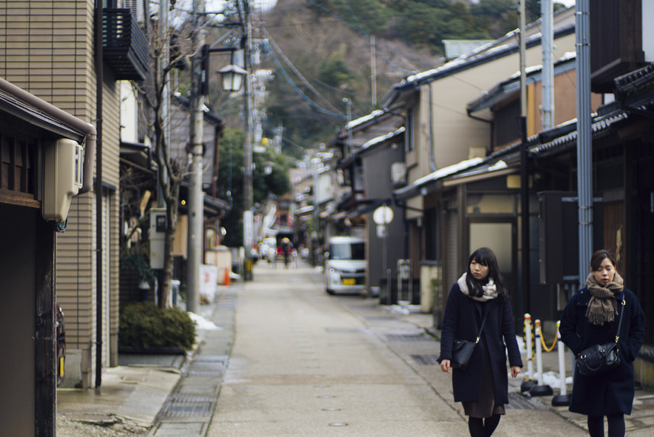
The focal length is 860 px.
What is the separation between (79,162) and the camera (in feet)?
18.6

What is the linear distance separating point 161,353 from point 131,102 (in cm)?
540

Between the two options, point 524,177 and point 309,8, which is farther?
point 309,8

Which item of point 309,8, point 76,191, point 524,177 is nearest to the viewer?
point 76,191

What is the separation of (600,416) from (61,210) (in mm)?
4405

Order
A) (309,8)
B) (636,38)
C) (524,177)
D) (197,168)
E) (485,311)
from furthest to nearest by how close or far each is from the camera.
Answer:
(309,8) → (197,168) → (524,177) → (636,38) → (485,311)

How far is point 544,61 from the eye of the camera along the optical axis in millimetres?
16508

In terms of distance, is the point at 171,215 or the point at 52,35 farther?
the point at 171,215

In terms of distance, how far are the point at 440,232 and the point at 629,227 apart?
7783mm

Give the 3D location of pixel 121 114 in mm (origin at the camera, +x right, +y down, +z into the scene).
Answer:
(-3668, -1851, 15520)

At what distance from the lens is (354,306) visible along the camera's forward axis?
27.7m

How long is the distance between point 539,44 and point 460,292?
741 inches

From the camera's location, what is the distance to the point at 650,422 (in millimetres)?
8823

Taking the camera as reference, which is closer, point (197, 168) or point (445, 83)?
point (197, 168)

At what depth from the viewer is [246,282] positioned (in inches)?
1610

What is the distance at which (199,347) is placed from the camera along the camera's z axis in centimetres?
1663

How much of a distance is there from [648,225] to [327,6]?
62.7 ft

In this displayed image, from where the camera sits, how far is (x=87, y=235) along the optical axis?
11.0 metres

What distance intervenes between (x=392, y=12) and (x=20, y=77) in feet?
63.5

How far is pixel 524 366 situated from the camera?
13.5m

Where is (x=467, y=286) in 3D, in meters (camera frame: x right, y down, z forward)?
(1.17, 0.56, 7.11)

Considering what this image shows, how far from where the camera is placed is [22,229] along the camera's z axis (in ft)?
18.8

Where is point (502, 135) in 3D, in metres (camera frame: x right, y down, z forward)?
(4.80, -2.27, 23.45)
